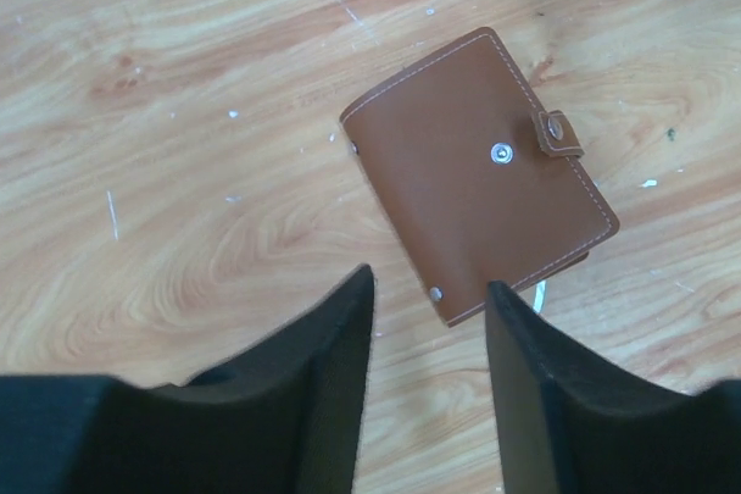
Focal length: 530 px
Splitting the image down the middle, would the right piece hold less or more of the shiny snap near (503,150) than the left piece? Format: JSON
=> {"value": "more"}
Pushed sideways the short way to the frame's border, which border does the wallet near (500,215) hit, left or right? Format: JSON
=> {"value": "right"}
